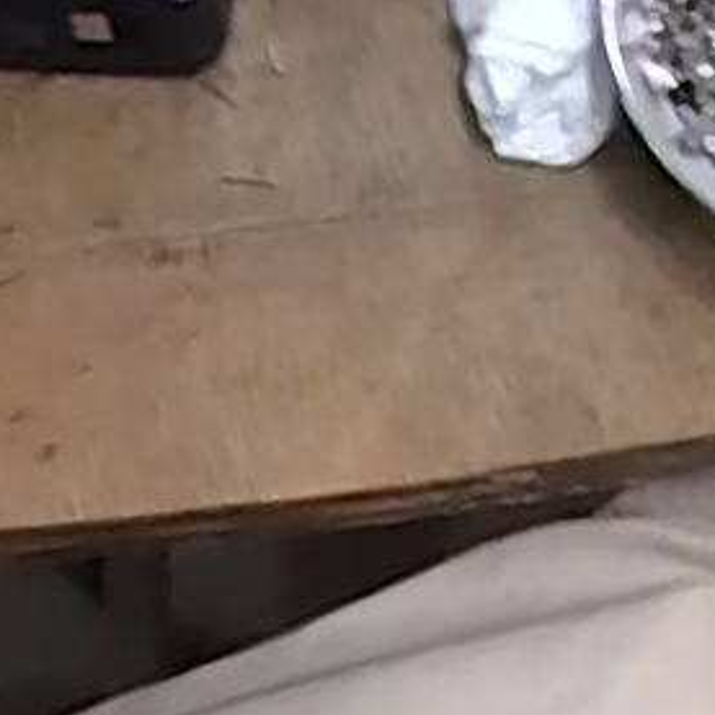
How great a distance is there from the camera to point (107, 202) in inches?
11.38

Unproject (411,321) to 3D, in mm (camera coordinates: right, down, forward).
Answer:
(10, -6, 273)

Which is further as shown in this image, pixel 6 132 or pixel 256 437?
pixel 6 132

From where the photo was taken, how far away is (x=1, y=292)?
0.282 meters

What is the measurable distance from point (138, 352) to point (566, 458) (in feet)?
0.249

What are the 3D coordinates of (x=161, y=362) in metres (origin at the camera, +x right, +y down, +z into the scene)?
(-0.033, 0.001, 0.274)

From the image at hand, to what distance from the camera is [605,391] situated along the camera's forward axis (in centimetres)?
26.6

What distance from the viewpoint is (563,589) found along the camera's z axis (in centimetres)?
29.3

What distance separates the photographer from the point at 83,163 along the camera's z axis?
295 mm

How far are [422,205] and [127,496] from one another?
74 millimetres

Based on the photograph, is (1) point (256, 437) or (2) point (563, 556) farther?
(2) point (563, 556)

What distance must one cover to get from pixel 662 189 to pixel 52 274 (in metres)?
0.110

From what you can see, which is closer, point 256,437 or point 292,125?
point 256,437

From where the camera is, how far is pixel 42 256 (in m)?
0.284

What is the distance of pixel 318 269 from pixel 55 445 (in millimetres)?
54

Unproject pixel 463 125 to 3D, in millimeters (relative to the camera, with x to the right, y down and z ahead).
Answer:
(20, -44, 292)

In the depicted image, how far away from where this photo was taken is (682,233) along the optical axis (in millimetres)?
278

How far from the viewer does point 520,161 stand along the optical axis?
11.31 inches

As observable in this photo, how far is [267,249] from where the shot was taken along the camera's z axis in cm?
28.3

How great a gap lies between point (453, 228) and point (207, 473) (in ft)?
0.207

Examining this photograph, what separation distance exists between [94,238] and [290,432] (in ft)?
0.175
